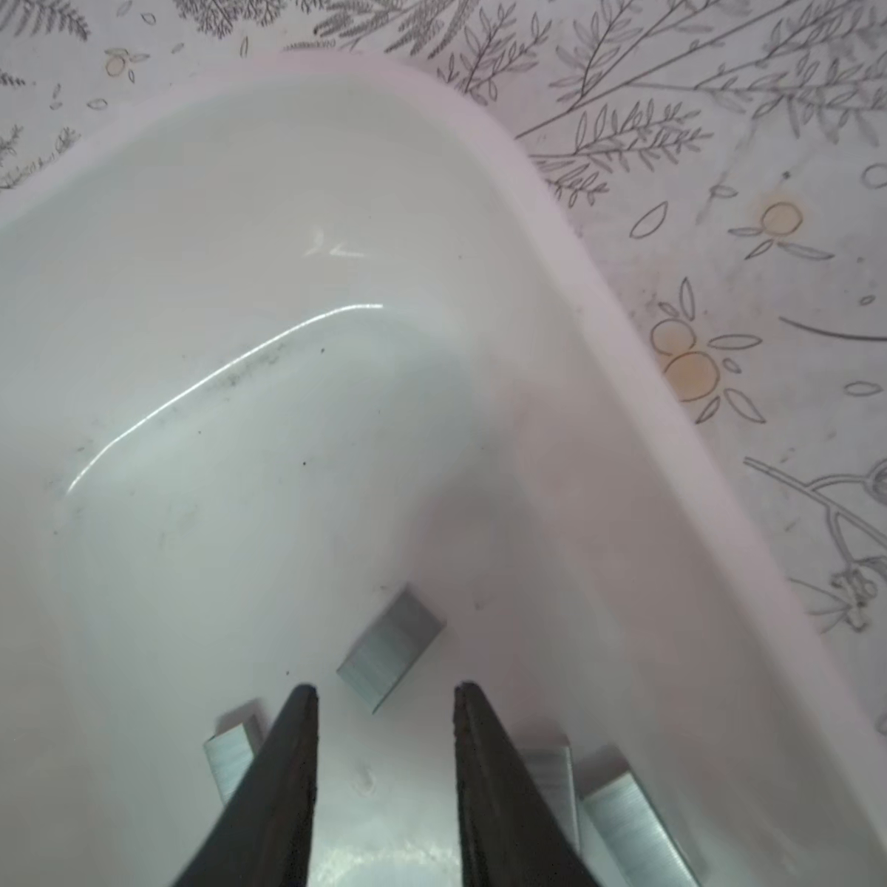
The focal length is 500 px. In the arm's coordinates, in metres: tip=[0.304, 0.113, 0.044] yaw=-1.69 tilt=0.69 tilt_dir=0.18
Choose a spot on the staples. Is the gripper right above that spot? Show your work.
Staples: at (391, 649)
Going straight down, the gripper lands at: (408, 672)
Gap right in the image ≈ -0.005 m
Gap up in the image ≈ 0.004 m
Image right, in the arm's axes = (cos(yaw), sin(yaw)) = (cos(-1.69), sin(-1.69)) = (-0.119, -0.993)
Image up, in the arm's axes = (-sin(yaw), cos(yaw)) = (0.993, -0.119)
Move = gap right · image right + gap up · image up = -0.005 · (-0.119, -0.993) + 0.004 · (0.993, -0.119) = (0.005, 0.004) m
Target = tip + move = (0.304, 0.113) + (0.005, 0.004) = (0.309, 0.117) m
Distance to move = √(0.005² + 0.004²) = 0.006 m
Lined up (within 0.02 m)? 0.006 < 0.02, so yes
